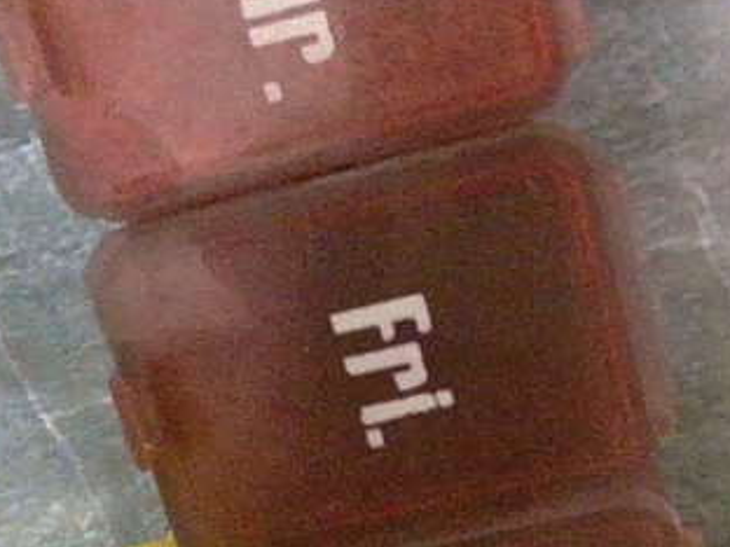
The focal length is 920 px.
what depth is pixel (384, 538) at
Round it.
3 inches.
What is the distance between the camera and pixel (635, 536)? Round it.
3 inches.
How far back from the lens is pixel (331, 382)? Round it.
3 inches.
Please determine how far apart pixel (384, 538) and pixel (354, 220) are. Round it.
1 inch.
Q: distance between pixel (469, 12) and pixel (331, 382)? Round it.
1 inch.
